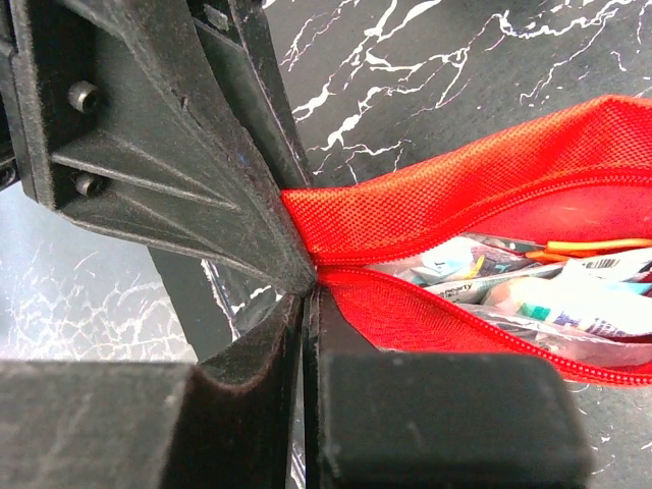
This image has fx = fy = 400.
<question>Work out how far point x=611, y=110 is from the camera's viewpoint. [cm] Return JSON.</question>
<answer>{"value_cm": 11.1}</answer>
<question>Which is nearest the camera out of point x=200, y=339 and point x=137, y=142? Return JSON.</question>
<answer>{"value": "point x=137, y=142"}</answer>
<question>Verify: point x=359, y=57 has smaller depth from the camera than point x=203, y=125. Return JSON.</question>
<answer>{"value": false}</answer>
